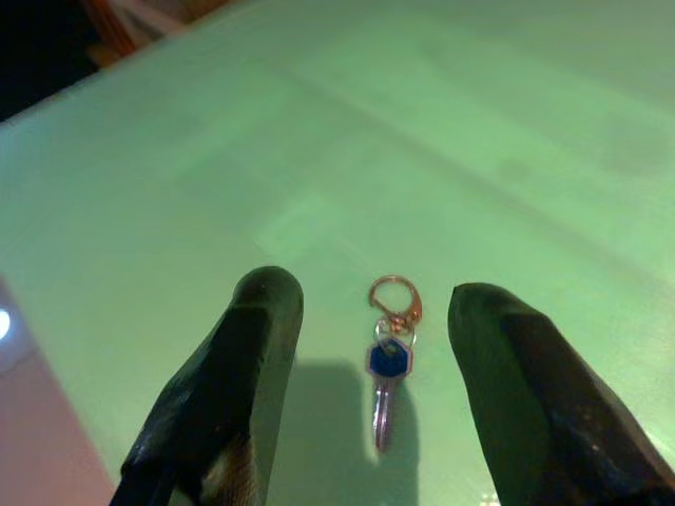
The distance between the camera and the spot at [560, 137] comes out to 254 millimetres.
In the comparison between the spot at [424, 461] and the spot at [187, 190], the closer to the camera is the spot at [424, 461].
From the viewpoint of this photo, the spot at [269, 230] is 233 millimetres away.
